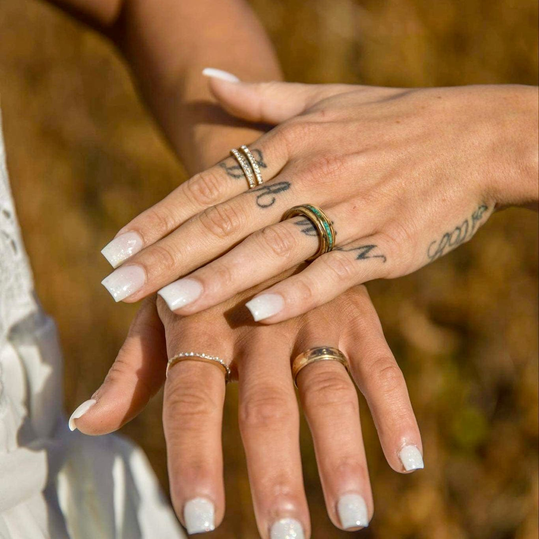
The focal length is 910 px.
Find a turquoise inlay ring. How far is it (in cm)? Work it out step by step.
Pixel: (318, 225)
Opposite edges: (300, 206), (332, 249)
Size in pixels = √((332 − 300)² + (249 − 206)²) = 54 px
Real size ≈ 1.9 cm
Distance = focal length × real size / size in pixels = 910 × 1.9 / 54 = 32.0 cm
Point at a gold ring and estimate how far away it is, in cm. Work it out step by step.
Pixel: (200, 358)
Opposite edges: (170, 357), (229, 368)
Size in pixels = √((229 − 170)² + (368 − 357)²) = 60 px
Real size ≈ 1.9 cm
Distance = focal length × real size / size in pixels = 910 × 1.9 / 60 = 28.8 cm
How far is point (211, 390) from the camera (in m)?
0.276
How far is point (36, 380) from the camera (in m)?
0.345
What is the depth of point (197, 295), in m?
0.289
